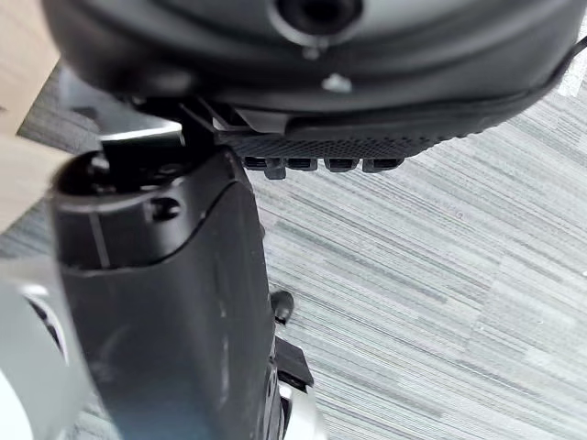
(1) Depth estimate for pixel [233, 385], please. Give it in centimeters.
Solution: Close to 6.5 cm.
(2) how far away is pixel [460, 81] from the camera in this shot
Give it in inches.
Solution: 1.9 in from the camera.
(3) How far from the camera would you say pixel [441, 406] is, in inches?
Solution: About 25.8 in from the camera.
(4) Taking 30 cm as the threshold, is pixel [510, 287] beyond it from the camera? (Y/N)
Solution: Y
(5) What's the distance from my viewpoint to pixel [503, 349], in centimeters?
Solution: Estimated at 66.8 cm.
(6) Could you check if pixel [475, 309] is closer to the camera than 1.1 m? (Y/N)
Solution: Y
